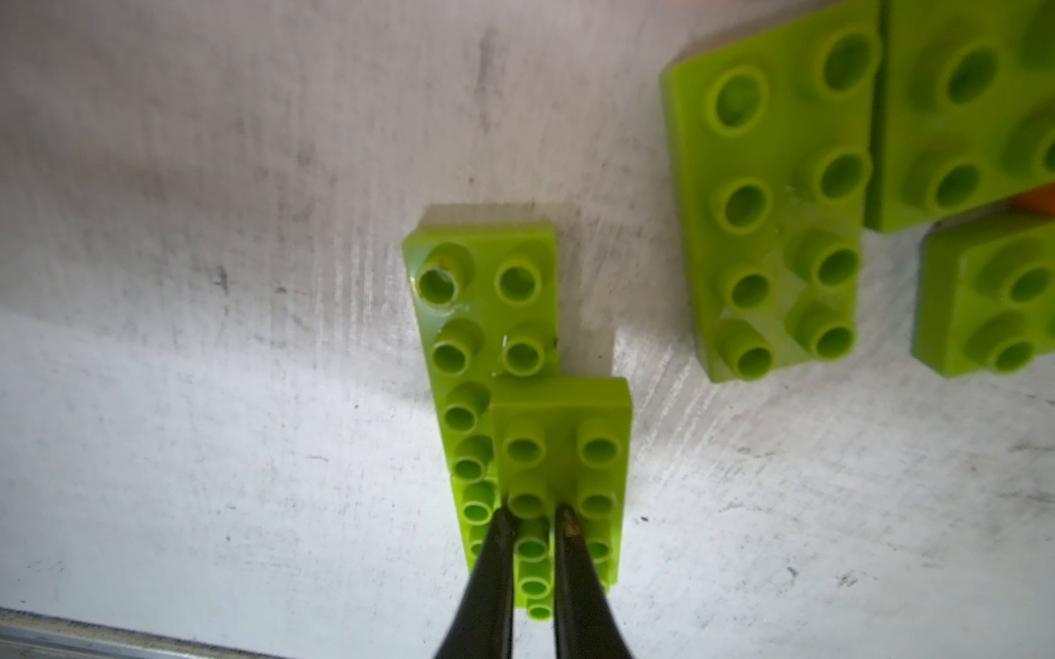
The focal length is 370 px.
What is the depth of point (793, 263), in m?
0.08
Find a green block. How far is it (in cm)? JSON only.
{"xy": [767, 104], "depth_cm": 6.3}
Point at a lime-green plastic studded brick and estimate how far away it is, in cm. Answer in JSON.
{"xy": [562, 419], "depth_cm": 8.2}
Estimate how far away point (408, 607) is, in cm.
14.8
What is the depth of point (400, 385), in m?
0.10
